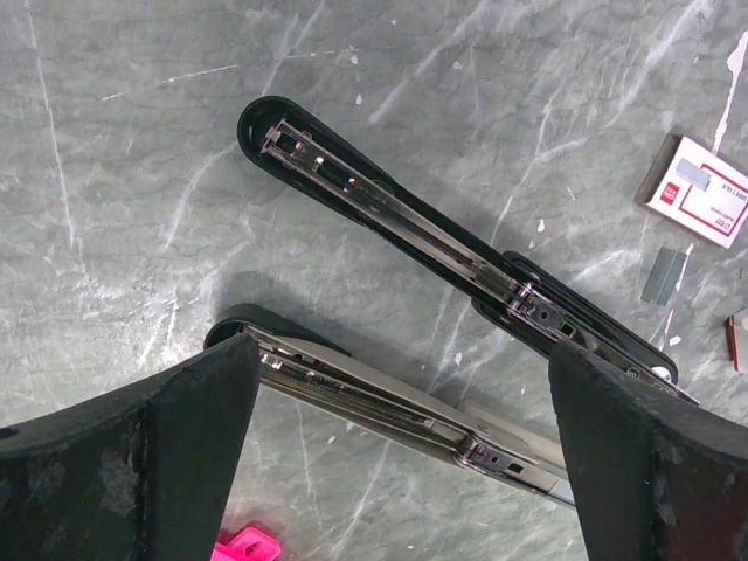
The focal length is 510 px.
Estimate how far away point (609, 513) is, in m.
0.10
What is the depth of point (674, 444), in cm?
7.5
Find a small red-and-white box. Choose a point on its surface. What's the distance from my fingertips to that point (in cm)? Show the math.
Where the fingertips would meet: pixel (402, 342), depth ~ 14.9 cm
Small red-and-white box: pixel (698, 192), depth ~ 26.8 cm
Forward = object depth - fingertip depth = 26.8 - 14.9 = 11.9 cm
Right of the fingertips ~ 15.3 cm
Down from the fingertips ~ -6.6 cm
Distance = sqrt(forward**2 + right**2 + down**2) = sqrt(11.9**2 + 15.3**2 + (-6.6)**2) = 20.5 cm
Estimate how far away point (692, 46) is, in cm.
25.1
